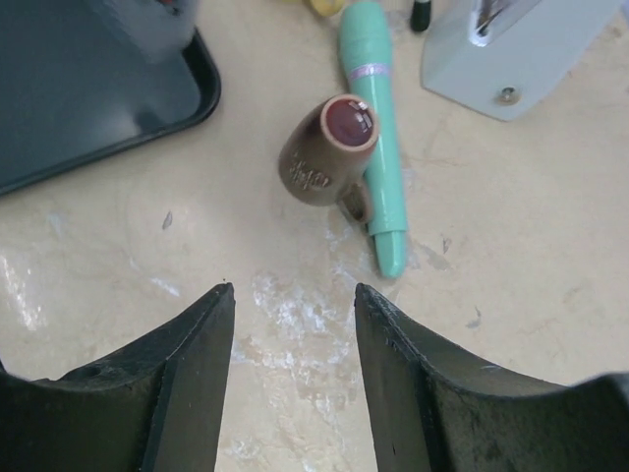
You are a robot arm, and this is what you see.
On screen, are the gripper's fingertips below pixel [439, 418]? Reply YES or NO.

NO.

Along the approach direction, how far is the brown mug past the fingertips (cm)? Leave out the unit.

15.4

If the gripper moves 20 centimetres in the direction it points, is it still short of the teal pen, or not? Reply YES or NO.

YES.

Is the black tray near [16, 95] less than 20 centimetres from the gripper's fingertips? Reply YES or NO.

NO.

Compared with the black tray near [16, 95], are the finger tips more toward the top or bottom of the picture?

Bottom.

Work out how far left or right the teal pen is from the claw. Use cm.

right 5.8

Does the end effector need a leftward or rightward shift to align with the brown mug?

right

